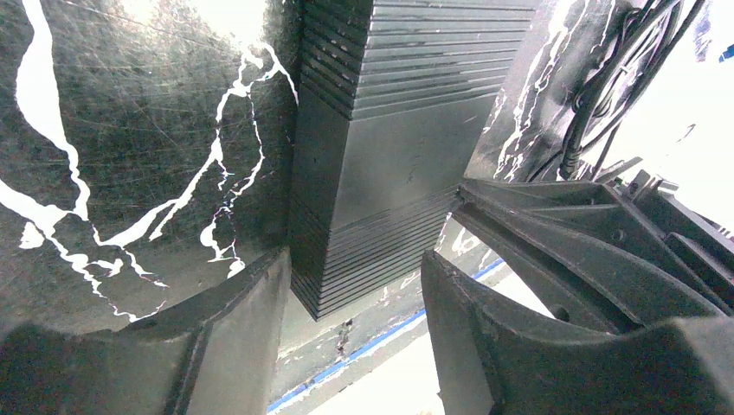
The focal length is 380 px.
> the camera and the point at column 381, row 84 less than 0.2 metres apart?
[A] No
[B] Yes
[B]
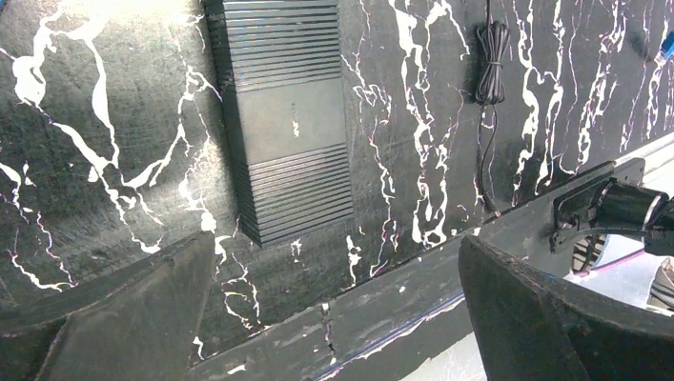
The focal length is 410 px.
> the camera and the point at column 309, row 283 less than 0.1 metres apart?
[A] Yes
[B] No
[B]
